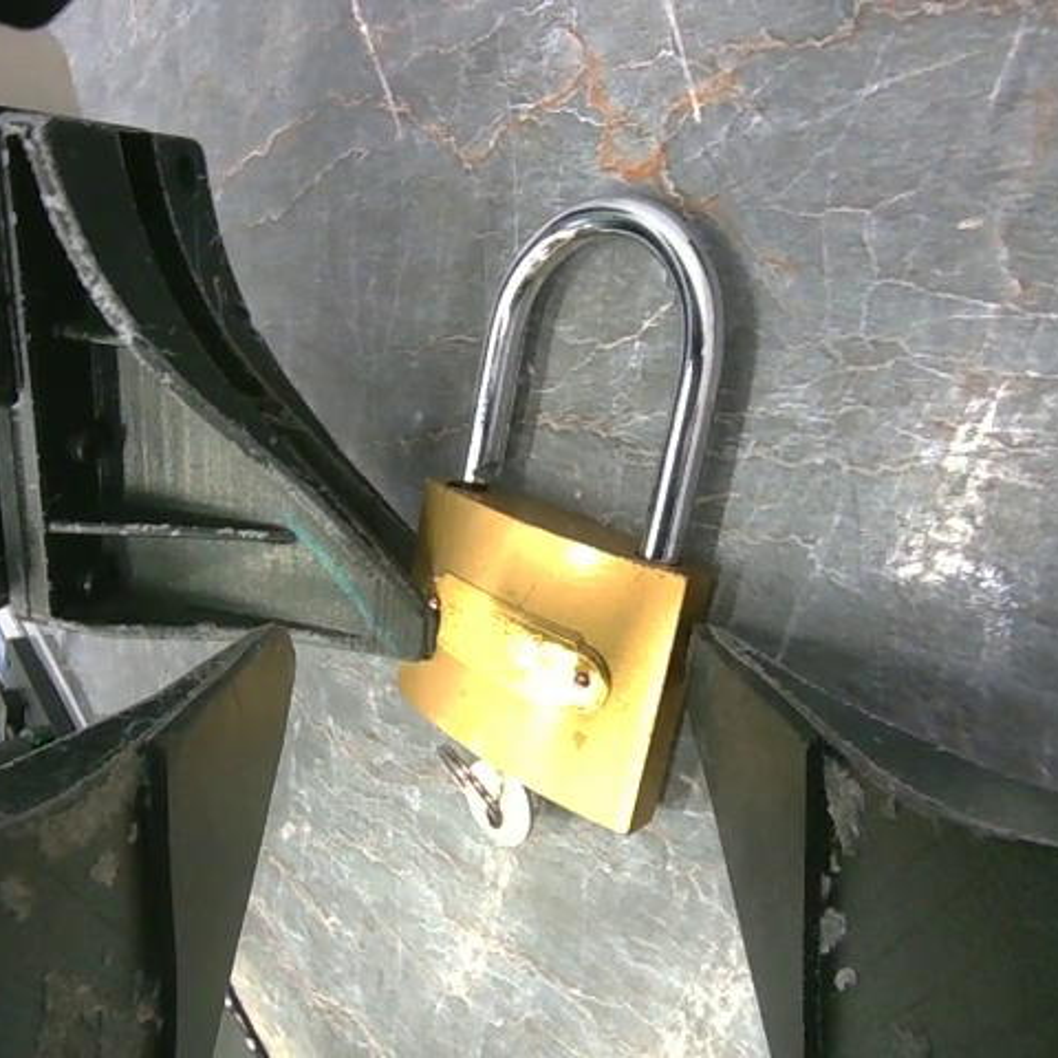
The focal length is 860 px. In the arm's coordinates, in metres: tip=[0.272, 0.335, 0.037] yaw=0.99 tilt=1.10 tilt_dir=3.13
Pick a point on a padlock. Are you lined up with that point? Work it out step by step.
Padlock: at (552, 662)
Spot straight below the gripper: (543, 643)
Offset right in the picture ~ 0.002 m
Offset up in the picture ~ -0.003 m
Picture right, in the arm's axes = (cos(yaw), sin(yaw)) = (cos(0.99), sin(0.99)) = (0.549, 0.836)
Picture up, in the arm's axes = (-sin(yaw), cos(yaw)) = (-0.836, 0.549)
Move = offset right * picture right + offset up * picture up = 0.002 * (0.549, 0.836) + (-0.003) * (-0.836, 0.549) = (0.004, 0.000) m
Target = tip + move = (0.272, 0.335) + (0.004, 0.000) = (0.276, 0.335) m
Distance to move = sqrt(0.004**2 + 0.000**2) = 0.004 m
Lined up (within 0.02 m)? 0.004 < 0.02, so yes
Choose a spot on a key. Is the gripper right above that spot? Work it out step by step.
Key: at (474, 794)
Spot straight below the gripper: (543, 643)
Offset right in the picture ~ -0.036 m
Offset up in the picture ~ -0.040 m
Picture right, in the arm's axes = (cos(yaw), sin(yaw)) = (cos(0.99), sin(0.99)) = (0.549, 0.836)
Picture up, in the arm's axes = (-sin(yaw), cos(yaw)) = (-0.836, 0.549)
Move = offset right * picture right + offset up * picture up = -0.036 * (0.549, 0.836) + (-0.040) * (-0.836, 0.549) = (0.014, -0.052) m
Target = tip + move = (0.272, 0.335) + (0.014, -0.052) = (0.286, 0.283) m
Distance to move = sqrt(0.014**2 + (-0.052)**2) = 0.054 m
Lined up (within 0.02 m)? 0.054 >= 0.02, so no
